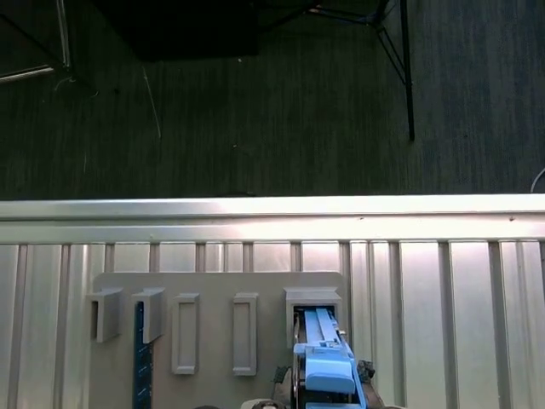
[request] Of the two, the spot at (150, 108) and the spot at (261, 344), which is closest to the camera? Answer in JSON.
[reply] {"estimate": "spot at (261, 344)"}
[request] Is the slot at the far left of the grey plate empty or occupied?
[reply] The slot at the far left of the grey plate appears to be empty.
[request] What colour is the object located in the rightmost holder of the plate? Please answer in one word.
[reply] Blue
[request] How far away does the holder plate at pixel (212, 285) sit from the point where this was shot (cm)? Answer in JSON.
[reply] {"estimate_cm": 26.1}
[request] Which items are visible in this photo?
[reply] The photo shows a ribbed metallic work surface, a grey plate with raised holders, a light blue object, a dark blue-green board, a dark floor and some thin furniture legs.
